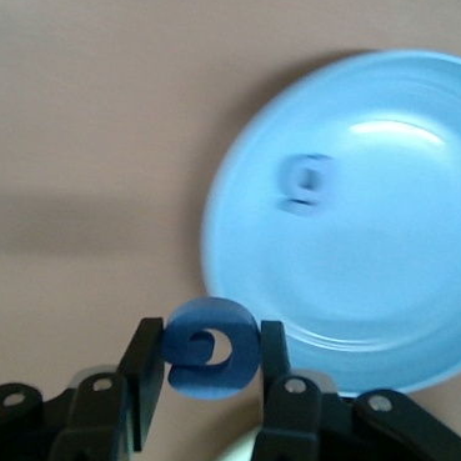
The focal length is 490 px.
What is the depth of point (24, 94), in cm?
23.9
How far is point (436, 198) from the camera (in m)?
0.277
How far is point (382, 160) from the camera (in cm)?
26.6
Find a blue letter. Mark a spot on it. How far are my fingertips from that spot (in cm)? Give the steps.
Where the fingertips would meet: pixel (210, 360), depth ≈ 16.4 cm
Blue letter: pixel (209, 347), depth ≈ 14.8 cm
Forward = object depth − fingertip depth = 14.8 − 16.4 = -1.6 cm
Right of the fingertips ≈ 0.1 cm
Down from the fingertips ≈ -1.0 cm
Distance = √(forward² + right² + down²) = √((-1.6)² + 0.1² + (-1.0)²) = 1.9 cm
